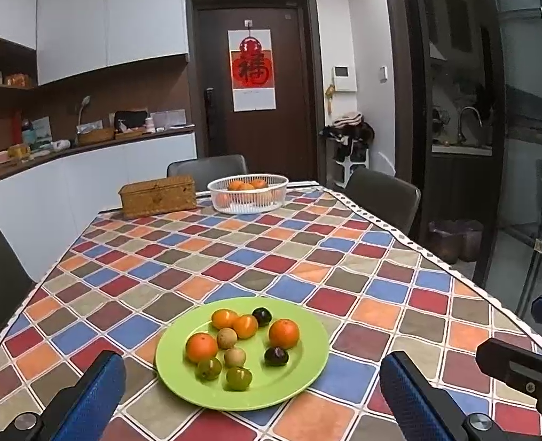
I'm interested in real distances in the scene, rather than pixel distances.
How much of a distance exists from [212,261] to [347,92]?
2.158 meters

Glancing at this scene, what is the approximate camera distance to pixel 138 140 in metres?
1.909

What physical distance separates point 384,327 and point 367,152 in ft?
6.680

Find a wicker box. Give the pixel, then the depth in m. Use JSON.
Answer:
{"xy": [158, 196], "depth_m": 1.025}

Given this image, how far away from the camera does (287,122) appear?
2.556m

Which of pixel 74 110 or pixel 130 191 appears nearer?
pixel 130 191

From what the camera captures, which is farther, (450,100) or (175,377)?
(450,100)

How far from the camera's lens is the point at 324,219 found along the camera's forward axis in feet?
2.926

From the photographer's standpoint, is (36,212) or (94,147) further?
(94,147)

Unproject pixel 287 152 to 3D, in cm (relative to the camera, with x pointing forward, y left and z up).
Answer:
(262.1, -13.6, 55.4)

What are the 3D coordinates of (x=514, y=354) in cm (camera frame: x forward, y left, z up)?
(10.9, -11.1, -5.5)

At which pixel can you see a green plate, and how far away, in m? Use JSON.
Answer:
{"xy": [299, 383], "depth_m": 0.321}

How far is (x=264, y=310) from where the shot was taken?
445 mm

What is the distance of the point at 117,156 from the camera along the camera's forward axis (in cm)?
189.5

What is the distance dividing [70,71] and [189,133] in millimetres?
906

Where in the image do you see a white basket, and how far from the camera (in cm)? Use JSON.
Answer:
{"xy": [249, 193], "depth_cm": 93.8}

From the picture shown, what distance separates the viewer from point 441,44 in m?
2.085

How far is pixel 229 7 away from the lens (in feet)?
7.140

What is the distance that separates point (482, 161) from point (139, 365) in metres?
2.652

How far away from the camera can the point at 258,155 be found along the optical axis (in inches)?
101.62
